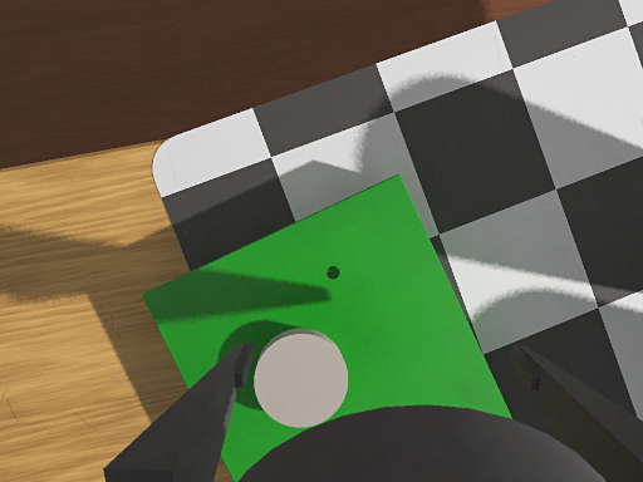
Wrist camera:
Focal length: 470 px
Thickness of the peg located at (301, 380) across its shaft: 3.5 centimeters
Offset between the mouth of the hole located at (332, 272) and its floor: 0.3 centimeters
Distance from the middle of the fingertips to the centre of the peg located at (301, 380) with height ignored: 3.0 centimeters
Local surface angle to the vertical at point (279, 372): 90 deg
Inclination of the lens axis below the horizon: 86 deg
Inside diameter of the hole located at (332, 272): 0.5 centimeters
